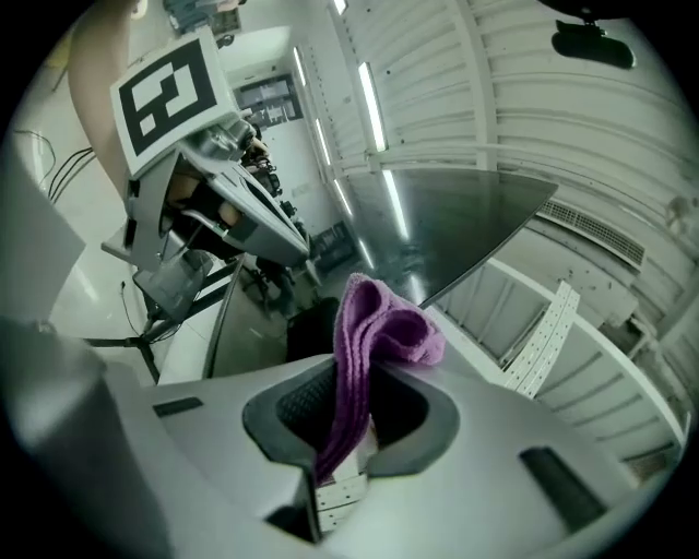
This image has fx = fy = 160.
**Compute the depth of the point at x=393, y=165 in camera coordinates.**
It's about 2252 mm away.

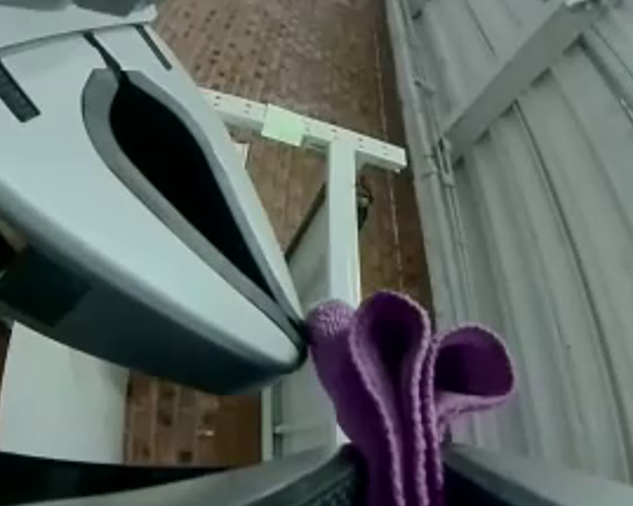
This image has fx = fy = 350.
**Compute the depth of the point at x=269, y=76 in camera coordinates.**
It's about 1776 mm away.

